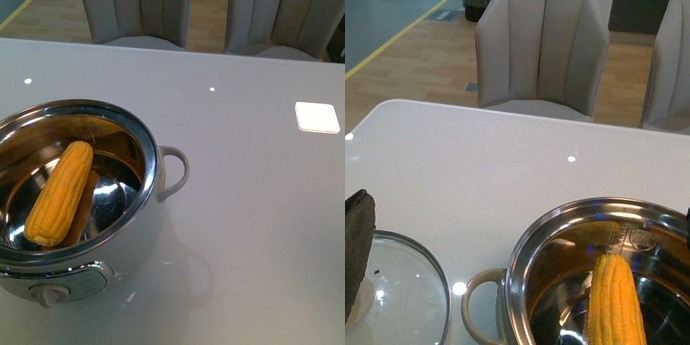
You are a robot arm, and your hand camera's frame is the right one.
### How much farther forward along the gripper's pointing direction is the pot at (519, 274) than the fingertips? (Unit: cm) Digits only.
14.8

